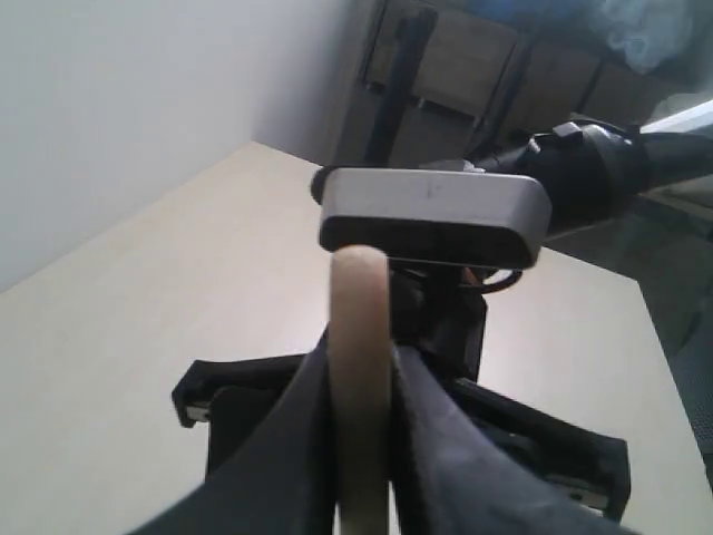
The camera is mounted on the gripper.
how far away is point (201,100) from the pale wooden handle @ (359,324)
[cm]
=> Approximately 67.6 centimetres.
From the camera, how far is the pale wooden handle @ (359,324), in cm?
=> About 8.9 centimetres.
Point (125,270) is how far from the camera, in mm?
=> I'd say 569 millimetres.
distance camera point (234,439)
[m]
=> Around 0.194 metres.
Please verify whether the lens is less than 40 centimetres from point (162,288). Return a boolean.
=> False
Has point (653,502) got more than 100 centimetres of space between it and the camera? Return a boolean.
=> False
